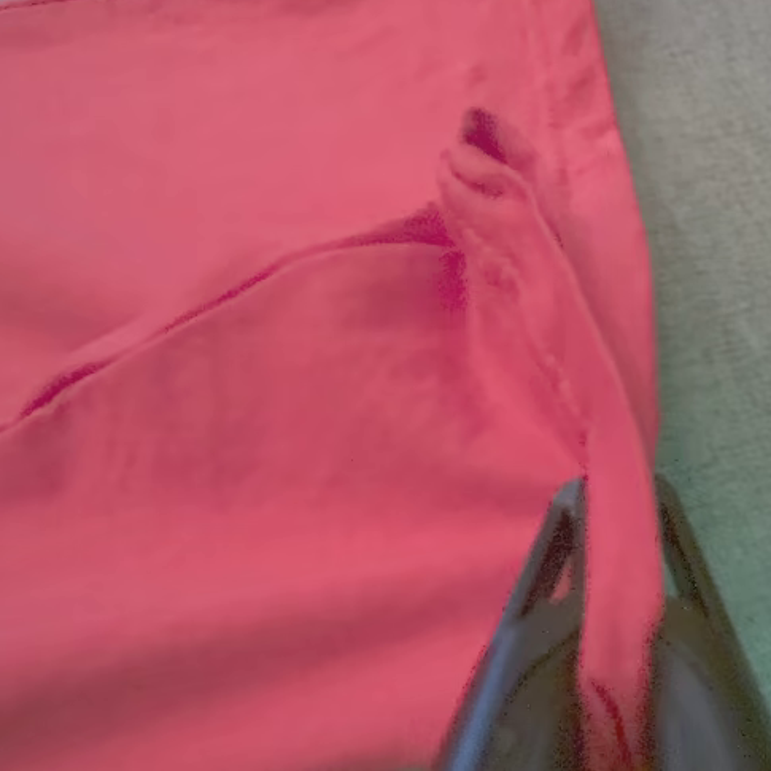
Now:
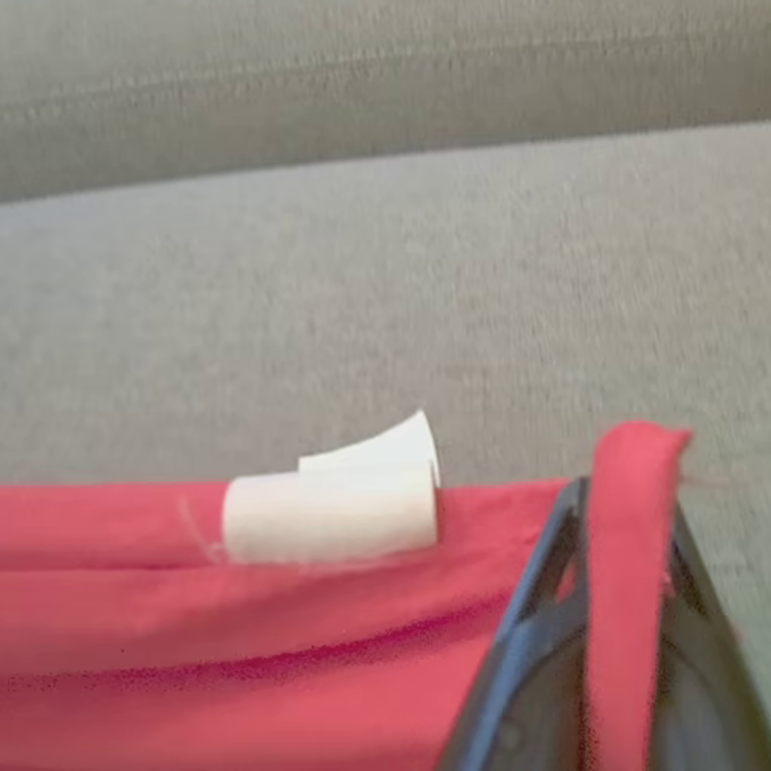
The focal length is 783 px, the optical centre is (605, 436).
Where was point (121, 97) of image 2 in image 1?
out of view
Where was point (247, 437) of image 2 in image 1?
out of view
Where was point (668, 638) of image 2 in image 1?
on the gripper
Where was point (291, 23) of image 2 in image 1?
out of view
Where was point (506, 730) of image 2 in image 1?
on the gripper
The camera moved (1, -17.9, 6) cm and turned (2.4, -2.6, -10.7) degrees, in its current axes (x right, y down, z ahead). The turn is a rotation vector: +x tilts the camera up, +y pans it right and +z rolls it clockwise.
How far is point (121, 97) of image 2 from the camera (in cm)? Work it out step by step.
Match in image 1: out of view, so can't triangulate
Depth ≈ 36.8 cm
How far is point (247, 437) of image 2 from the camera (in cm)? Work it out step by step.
Match in image 1: out of view, so can't triangulate
Depth ≈ 19.9 cm
